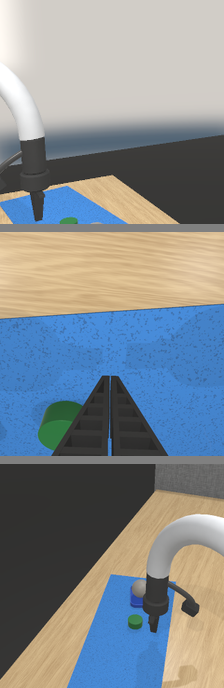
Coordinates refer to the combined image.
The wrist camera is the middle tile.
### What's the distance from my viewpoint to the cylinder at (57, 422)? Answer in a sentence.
The depth is 5 inches.

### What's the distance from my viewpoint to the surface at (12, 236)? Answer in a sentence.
The depth is 4 inches.

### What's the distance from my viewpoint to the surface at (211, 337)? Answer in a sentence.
The depth is 5 inches.

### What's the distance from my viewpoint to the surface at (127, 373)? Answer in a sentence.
The depth is 6 inches.

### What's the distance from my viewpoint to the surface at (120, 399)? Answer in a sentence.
The depth is 4 inches.

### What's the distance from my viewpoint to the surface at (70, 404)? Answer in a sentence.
The depth is 6 inches.

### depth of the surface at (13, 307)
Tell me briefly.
Estimated at 5 inches.

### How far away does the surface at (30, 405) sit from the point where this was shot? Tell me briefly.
Around 6 inches.

